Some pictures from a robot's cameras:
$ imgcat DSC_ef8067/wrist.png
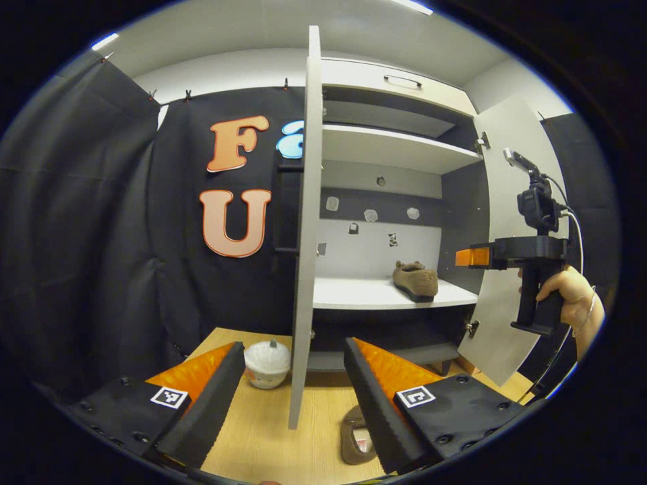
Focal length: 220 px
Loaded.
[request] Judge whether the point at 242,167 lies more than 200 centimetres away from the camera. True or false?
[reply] False.
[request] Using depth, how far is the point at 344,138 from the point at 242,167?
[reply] 56.5 centimetres.
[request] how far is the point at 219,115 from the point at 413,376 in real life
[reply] 128.3 centimetres.
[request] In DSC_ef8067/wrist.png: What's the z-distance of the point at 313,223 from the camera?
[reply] 21.8 centimetres.
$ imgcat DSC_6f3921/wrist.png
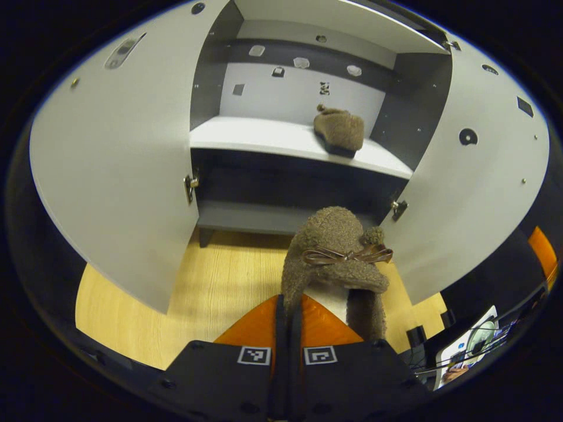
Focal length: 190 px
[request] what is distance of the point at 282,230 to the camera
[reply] 52.3 centimetres.
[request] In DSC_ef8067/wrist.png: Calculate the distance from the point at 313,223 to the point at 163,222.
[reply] 96.8 centimetres.
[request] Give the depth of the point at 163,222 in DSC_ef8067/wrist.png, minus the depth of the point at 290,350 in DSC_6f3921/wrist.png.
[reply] 76.3 centimetres.
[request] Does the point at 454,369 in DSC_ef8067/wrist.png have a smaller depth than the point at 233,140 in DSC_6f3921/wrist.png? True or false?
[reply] False.
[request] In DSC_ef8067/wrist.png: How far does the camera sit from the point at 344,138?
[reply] 50.1 centimetres.
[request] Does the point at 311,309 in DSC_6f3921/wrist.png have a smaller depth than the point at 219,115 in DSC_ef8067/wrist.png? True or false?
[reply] True.
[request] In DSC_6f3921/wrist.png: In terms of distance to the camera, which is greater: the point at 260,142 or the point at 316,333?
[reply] The point at 260,142.
